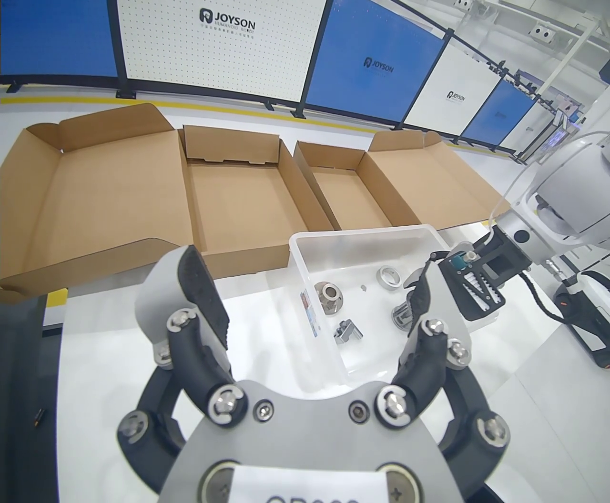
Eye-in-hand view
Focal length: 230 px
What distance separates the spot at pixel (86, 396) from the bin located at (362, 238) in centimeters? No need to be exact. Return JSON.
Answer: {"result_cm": 42}
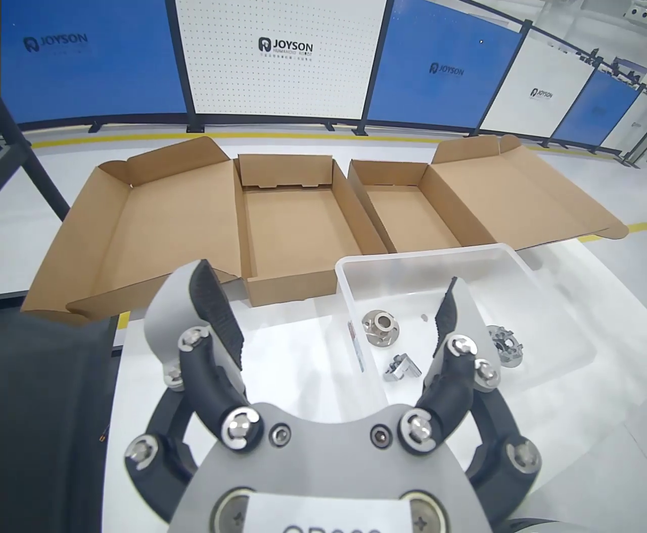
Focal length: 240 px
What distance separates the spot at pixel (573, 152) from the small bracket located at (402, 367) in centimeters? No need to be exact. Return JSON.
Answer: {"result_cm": 376}
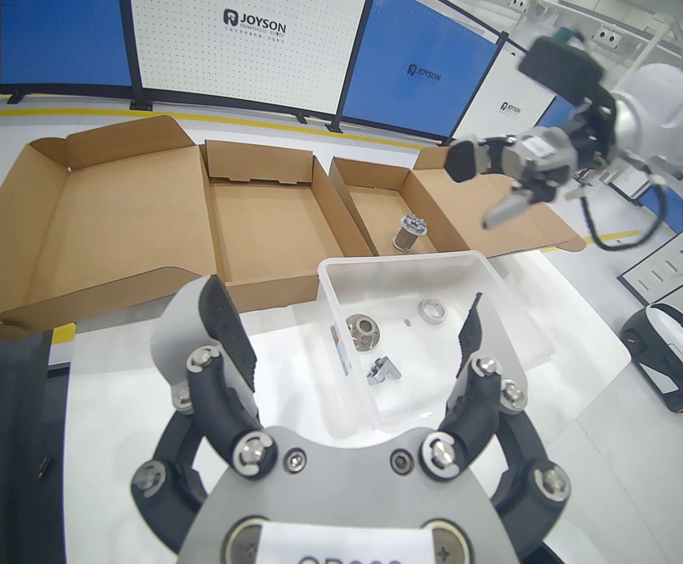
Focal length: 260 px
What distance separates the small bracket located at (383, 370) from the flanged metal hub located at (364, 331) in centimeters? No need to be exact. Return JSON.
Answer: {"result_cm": 6}
